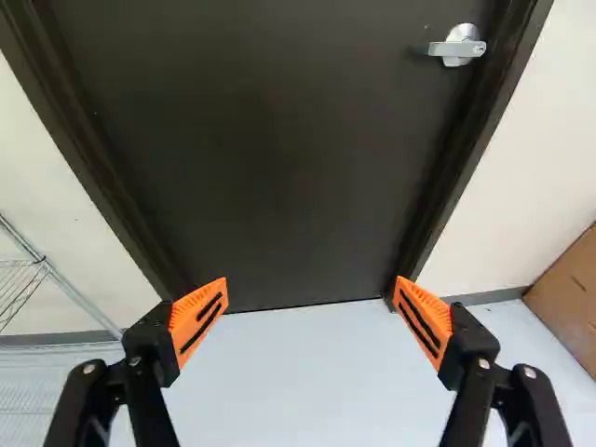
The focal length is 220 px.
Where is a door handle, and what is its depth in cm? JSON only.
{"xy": [462, 46], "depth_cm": 43.8}
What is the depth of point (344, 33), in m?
0.461
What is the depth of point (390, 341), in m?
0.958
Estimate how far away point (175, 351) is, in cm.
11.9
